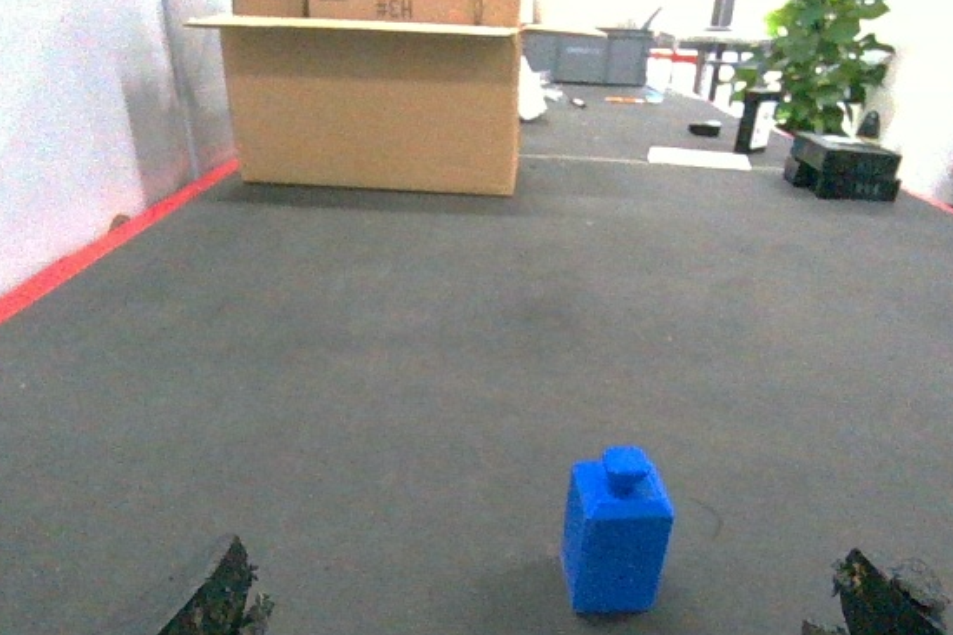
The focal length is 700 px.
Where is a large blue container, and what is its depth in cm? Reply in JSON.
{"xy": [620, 514], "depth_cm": 34.7}
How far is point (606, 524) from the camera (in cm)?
34.7
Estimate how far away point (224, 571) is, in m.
0.09
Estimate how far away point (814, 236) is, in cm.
103.6
